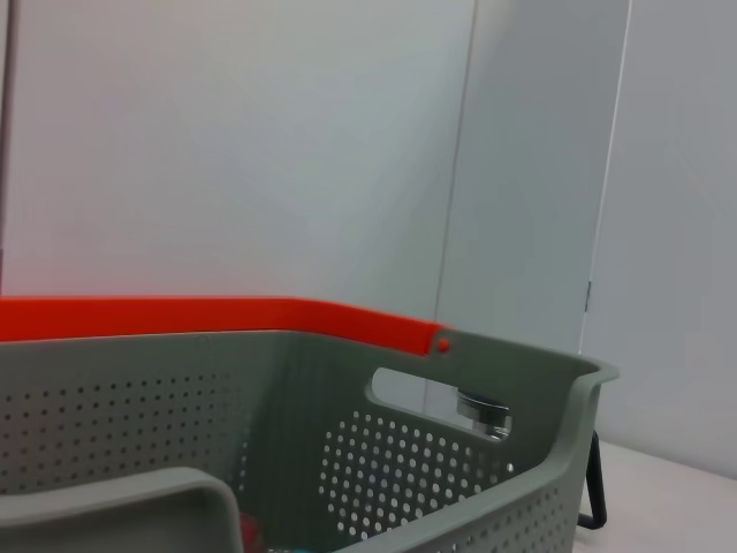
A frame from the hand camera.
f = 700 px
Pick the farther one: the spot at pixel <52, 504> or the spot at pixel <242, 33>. The spot at pixel <242, 33>.
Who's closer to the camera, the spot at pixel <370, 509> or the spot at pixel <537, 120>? The spot at pixel <370, 509>.
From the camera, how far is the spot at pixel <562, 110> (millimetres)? 821mm.
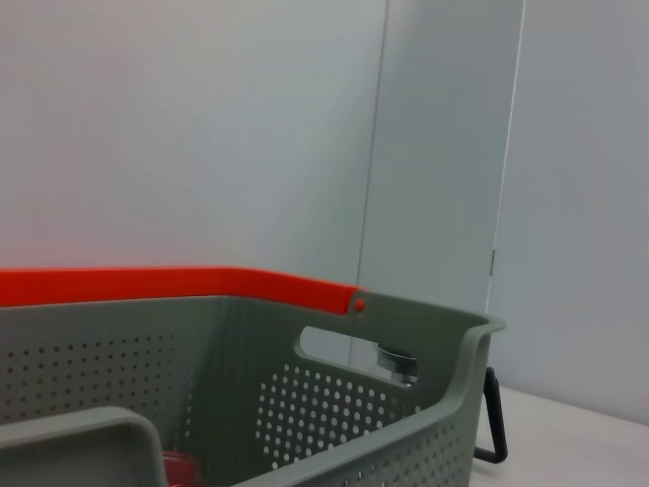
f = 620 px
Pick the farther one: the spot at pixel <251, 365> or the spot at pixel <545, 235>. The spot at pixel <545, 235>.
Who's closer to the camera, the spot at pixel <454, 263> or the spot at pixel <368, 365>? The spot at pixel <368, 365>.
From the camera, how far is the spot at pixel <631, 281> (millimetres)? 870mm.
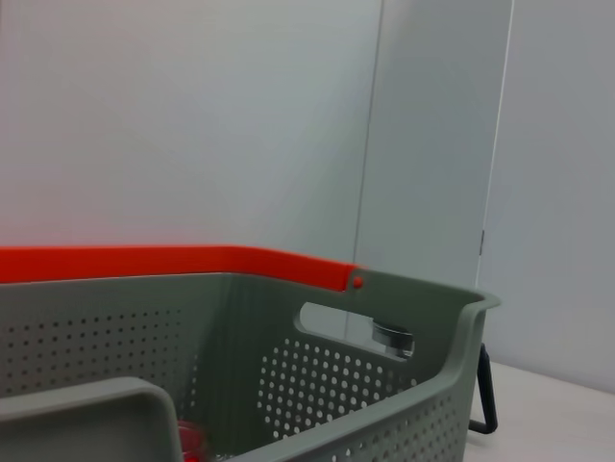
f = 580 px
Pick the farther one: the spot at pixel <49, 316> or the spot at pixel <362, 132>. The spot at pixel <362, 132>.
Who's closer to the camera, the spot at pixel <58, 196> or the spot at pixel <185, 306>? The spot at pixel <58, 196>.
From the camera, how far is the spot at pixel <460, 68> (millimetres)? 824mm.
